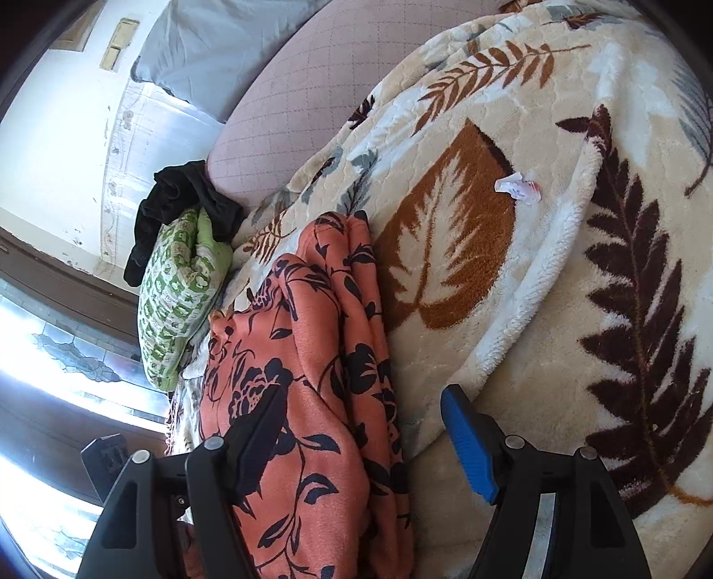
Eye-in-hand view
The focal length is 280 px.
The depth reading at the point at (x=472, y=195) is 6in.
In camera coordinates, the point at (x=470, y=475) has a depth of 3in.
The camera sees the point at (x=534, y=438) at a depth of 3in.
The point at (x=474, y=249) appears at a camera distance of 5in.
